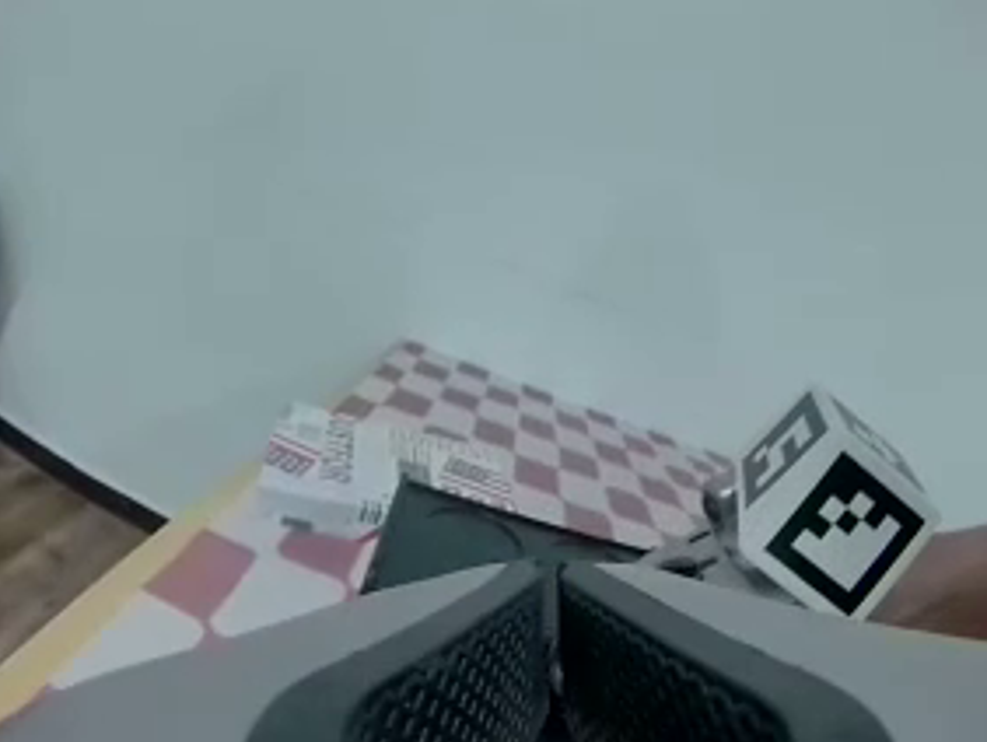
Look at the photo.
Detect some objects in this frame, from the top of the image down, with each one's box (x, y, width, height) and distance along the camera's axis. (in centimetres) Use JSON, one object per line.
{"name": "white box", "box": [735, 388, 203, 232], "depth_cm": 18.6}
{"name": "white box", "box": [256, 406, 146, 133], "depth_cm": 45.7}

